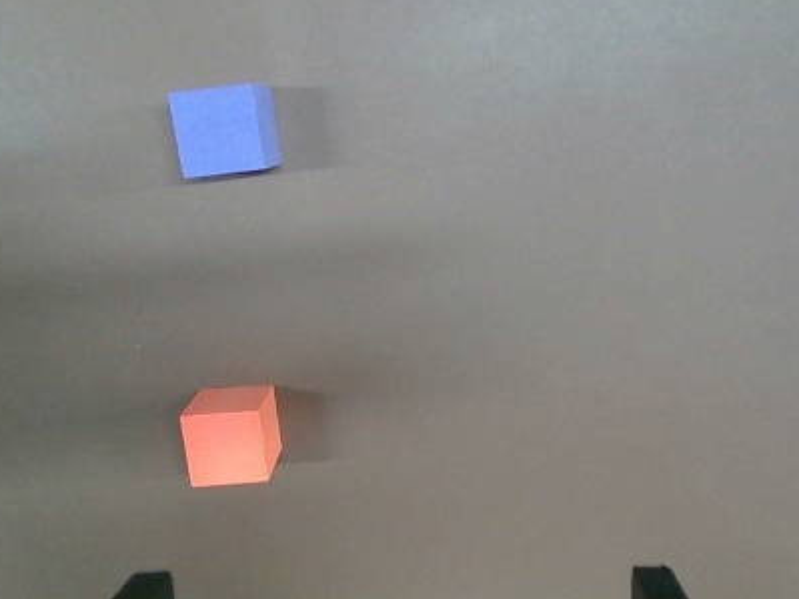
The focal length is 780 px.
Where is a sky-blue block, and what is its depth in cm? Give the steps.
Position in the image: (225, 125)
Opposite edges: (177, 136), (274, 124)
Apparent size = √((274 - 177)² + (136 - 124)²) = 98 px
Real size ≈ 6.8 cm
Depth = focal length × real size / apparent size = 780 × 6.8 / 98 = 54.1 cm
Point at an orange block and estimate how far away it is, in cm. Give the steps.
Position in the image: (231, 425)
Opposite edges: (227, 389), (235, 483)
Apparent size = √((235 - 227)² + (483 - 389)²) = 94 px
Real size ≈ 7.6 cm
Depth = focal length × real size / apparent size = 780 × 7.6 / 94 = 63.1 cm
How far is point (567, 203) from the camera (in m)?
0.617
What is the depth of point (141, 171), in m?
0.608
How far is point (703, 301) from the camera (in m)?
0.638
